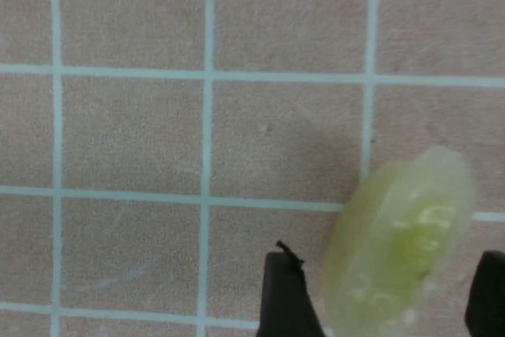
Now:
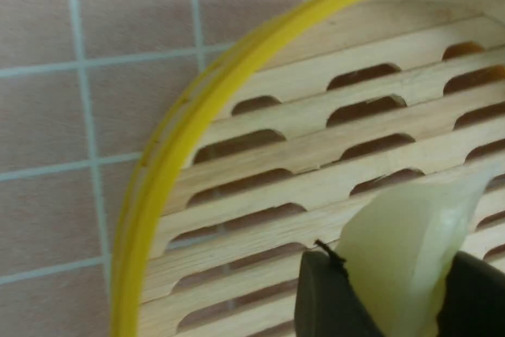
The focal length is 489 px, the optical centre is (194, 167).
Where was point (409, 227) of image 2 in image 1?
moved
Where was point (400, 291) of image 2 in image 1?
moved
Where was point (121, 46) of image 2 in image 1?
out of view
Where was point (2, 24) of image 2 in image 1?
out of view
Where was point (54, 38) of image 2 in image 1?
out of view
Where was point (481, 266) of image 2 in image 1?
on the gripper
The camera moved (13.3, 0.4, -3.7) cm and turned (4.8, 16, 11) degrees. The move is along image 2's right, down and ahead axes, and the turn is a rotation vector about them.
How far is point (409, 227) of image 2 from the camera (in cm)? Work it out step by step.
In image 1: it moved, so can't triangulate
Depth by eye ≈ 11.2 cm
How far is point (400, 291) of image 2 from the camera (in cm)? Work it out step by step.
In image 1: it moved, so can't triangulate
Depth by eye ≈ 11.0 cm
